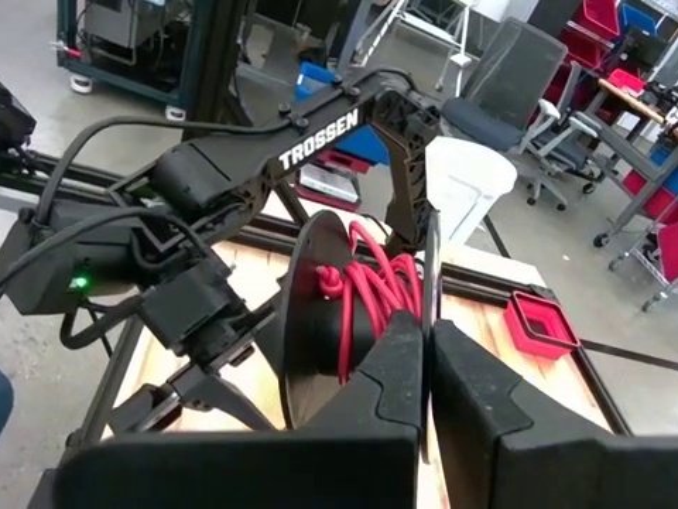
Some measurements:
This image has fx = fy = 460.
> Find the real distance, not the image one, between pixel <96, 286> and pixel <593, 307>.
291.2 cm.
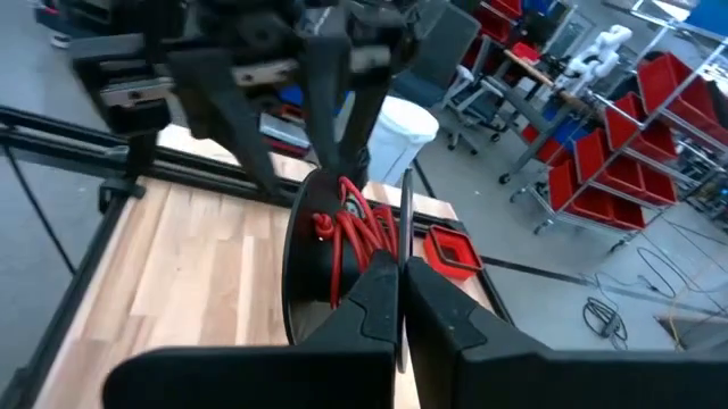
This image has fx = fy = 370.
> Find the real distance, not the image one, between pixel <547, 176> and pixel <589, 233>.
92.4 cm.
